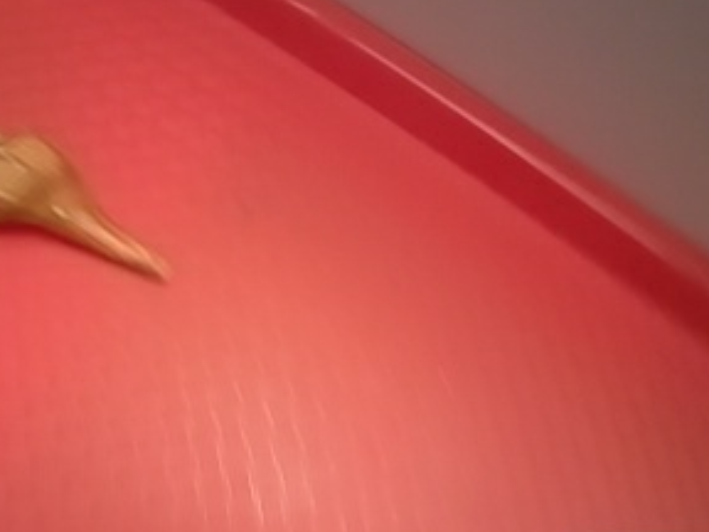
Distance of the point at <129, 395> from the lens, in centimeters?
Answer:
about 25 cm
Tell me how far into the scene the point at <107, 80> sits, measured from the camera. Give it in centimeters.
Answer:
about 28 cm
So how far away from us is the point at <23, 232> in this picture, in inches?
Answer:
about 10 in
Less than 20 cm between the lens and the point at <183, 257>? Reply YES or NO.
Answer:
NO
